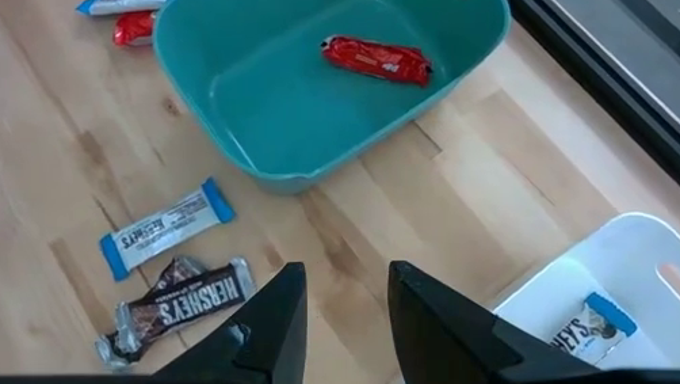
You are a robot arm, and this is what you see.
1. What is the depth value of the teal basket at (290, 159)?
It's roughly 326 mm from the lens.
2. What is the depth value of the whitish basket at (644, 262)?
It's roughly 259 mm from the lens.
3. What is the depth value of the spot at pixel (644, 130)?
It's roughly 339 mm from the lens.
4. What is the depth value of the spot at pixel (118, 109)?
It's roughly 336 mm from the lens.
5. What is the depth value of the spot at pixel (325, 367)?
It's roughly 286 mm from the lens.
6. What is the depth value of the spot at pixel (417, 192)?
It's roughly 328 mm from the lens.
